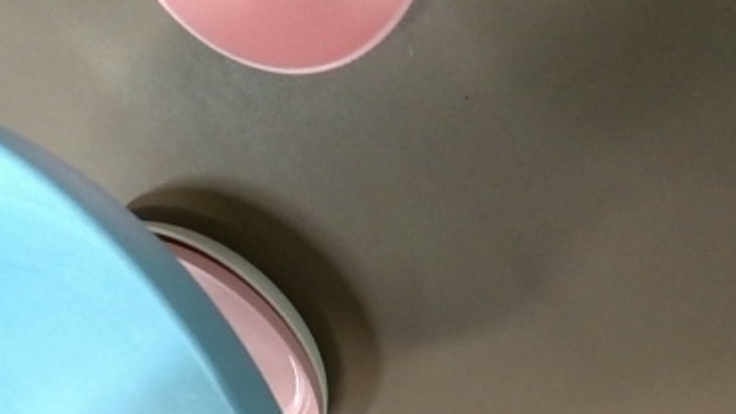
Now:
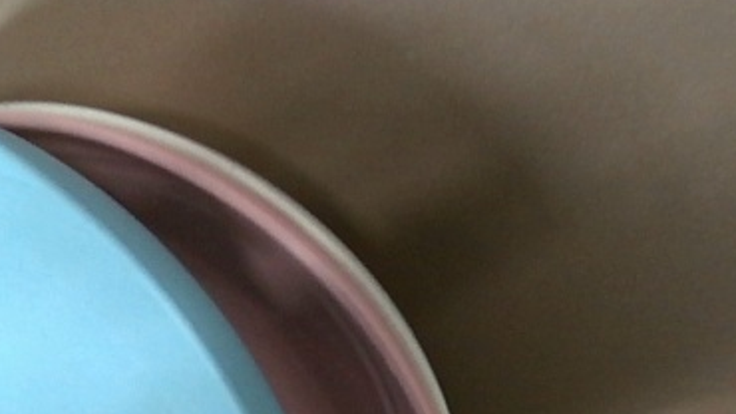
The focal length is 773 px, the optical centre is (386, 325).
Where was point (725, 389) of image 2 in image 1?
[425, 327]
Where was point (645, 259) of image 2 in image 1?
[383, 277]
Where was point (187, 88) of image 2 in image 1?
[205, 201]
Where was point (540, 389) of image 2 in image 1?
[358, 322]
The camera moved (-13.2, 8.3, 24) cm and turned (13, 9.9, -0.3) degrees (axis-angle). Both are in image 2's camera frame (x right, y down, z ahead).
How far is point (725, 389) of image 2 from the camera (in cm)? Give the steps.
Match in image 1: (425, 327)
Lens distortion: small
With the camera's turn undone = (425, 327) rotated by (-13, -9.9, 0.3) degrees = (289, 506)
Shift in x = 289 - 725 = -436 px
Pixels from centre = 289 - 386 = -97 px
Depth = (focal length · move right - pixels from centre · move ahead) / shift = (773 · (-13.2) - (-97) · 24) / (-436) = (-10203.6 - (-2328)) / (-436) = -7875.6 / (-436) = 18.1 cm
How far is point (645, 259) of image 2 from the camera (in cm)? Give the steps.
Match in image 1: (383, 277)
Lens distortion: small
With the camera's turn undone = (383, 277) rotated by (-13, -9.9, 0.3) degrees = (246, 454)
Shift in x = 246 - 645 = -399 px
Pixels from centre = 246 - 386 = -140 px
Depth = (focal length · move right - pixels from centre · move ahead) / shift = (773 · (-13.2) - (-140) · 24) / (-399) = (-10203.6 - (-3360)) / (-399) = -6843.6 / (-399) = 17.2 cm
